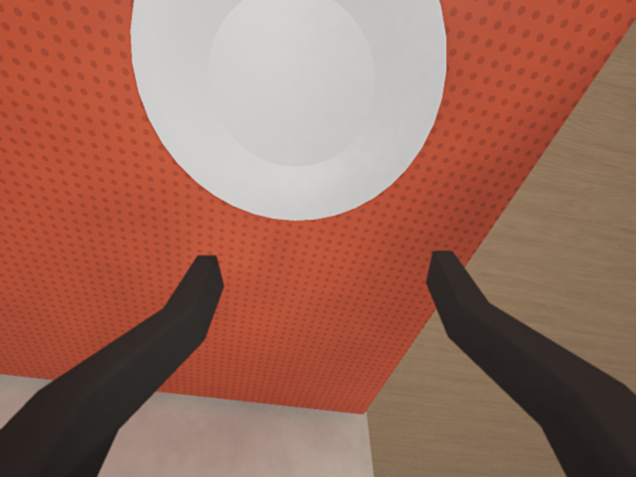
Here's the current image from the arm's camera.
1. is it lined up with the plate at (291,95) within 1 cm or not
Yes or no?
No
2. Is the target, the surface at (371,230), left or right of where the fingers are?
Right
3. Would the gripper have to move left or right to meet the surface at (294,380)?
Left
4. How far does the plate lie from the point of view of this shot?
24.2 cm
